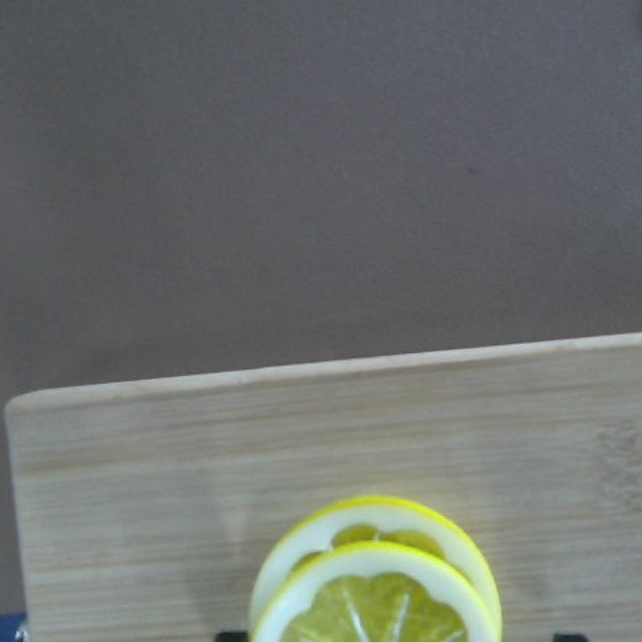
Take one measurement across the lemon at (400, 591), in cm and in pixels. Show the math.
Actual size ≈ 4.1 cm
Endpoints: (277, 591), (475, 591)
Size in the image = 475 - 277 = 198 px
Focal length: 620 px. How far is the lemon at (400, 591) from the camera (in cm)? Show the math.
Depth = focal length * actual size / size in the image = 620 * 4.1 / 198 = 12.8 cm
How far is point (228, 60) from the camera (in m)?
0.172
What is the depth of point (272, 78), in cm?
17.2
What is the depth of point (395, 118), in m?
0.170
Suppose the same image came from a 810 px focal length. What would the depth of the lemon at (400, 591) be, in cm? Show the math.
Depth = focal length * actual size / size in the image = 810 * 4.1 / 198 = 16.8 cm
